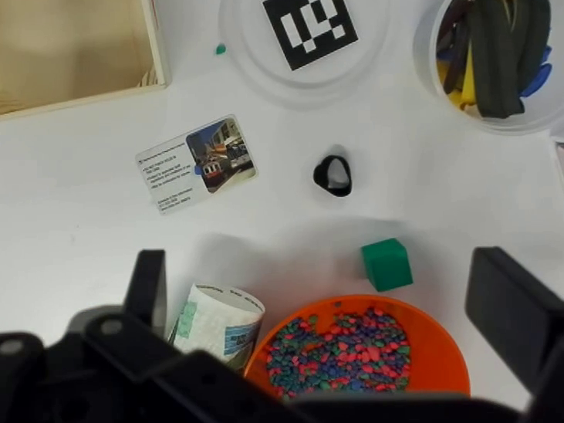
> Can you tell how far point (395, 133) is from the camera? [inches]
It's about 18 inches away.
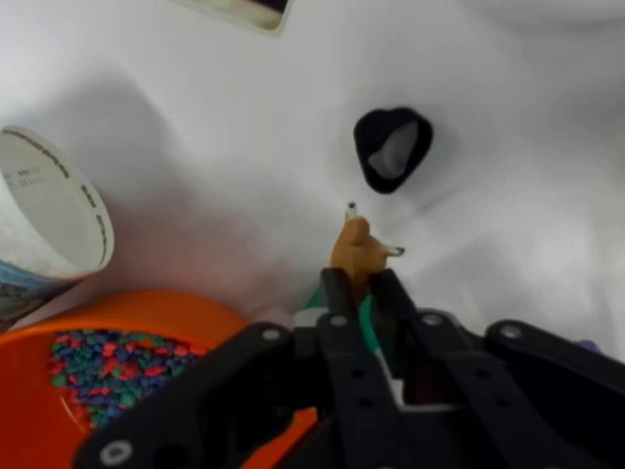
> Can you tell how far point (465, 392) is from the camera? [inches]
It's about 4 inches away.
